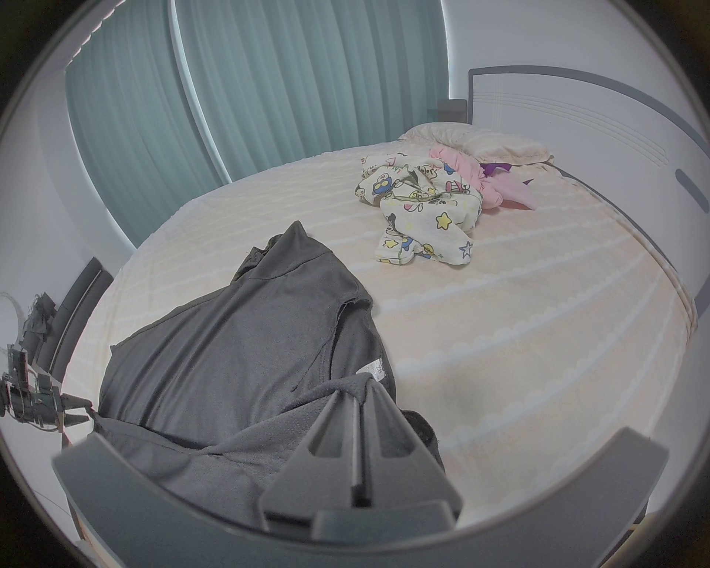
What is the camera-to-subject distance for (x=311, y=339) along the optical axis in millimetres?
212

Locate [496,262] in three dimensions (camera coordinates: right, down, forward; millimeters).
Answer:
(212, -32, 246)

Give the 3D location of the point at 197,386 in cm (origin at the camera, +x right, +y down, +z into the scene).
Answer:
(-20.2, 13.1, 18.5)

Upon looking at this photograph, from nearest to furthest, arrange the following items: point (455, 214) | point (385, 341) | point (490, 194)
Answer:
1. point (385, 341)
2. point (455, 214)
3. point (490, 194)

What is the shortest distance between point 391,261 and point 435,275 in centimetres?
6.5

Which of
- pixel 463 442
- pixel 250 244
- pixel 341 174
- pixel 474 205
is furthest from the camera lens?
pixel 341 174

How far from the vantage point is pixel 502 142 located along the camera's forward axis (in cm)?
50.1

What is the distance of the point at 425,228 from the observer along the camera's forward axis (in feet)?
0.832

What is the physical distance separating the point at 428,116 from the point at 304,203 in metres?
1.444

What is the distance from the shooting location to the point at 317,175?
661 mm

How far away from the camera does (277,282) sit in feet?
0.917

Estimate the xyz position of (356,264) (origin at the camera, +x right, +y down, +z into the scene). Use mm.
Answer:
(3, -30, 289)

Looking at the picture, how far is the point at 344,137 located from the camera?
3.894 ft

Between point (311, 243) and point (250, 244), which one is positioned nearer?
point (311, 243)

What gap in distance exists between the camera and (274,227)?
0.422m

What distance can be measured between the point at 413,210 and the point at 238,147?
5.071ft

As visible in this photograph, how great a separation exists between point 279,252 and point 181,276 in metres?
0.307

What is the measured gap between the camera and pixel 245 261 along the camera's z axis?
1.003 feet

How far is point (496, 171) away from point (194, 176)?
1.923 m

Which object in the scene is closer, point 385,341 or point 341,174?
point 385,341

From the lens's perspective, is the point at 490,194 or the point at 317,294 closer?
the point at 317,294

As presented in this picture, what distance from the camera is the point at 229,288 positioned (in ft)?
0.932

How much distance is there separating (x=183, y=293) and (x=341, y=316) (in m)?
0.363
